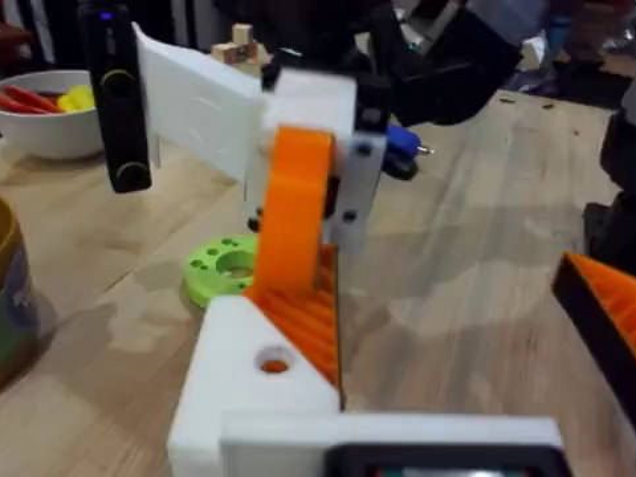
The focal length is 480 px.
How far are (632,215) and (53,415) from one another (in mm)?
486

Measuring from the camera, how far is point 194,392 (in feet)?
0.40

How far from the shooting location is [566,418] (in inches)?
12.92

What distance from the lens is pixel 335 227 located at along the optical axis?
0.809 ft

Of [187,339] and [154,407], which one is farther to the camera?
[187,339]

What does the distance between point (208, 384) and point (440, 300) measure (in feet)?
1.07

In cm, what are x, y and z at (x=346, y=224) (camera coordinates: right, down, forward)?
(1.5, -0.7, 24.9)

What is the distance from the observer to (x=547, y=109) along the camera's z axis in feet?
2.72

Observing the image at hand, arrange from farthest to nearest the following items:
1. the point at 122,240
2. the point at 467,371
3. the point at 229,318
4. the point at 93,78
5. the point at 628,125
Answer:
1. the point at 122,240
2. the point at 628,125
3. the point at 467,371
4. the point at 93,78
5. the point at 229,318

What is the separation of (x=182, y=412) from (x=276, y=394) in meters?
0.02

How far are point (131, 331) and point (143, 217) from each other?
0.518 feet

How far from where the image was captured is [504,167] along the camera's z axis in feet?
2.08

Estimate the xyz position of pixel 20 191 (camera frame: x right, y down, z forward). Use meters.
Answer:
(-0.317, -0.050, 0.527)

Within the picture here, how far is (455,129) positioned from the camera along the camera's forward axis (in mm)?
731

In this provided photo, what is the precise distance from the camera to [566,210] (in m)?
0.56

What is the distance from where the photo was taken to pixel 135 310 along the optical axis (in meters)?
0.39

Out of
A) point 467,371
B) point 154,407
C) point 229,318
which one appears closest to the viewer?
point 229,318

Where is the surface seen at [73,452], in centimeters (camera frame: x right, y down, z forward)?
(-14.7, 12.9, 29.3)

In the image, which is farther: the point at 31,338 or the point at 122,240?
the point at 122,240

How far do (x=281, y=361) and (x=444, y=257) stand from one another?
14.17 inches

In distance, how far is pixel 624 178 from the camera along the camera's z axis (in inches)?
16.32

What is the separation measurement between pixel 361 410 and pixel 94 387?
0.18m

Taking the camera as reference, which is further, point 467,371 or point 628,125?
point 628,125
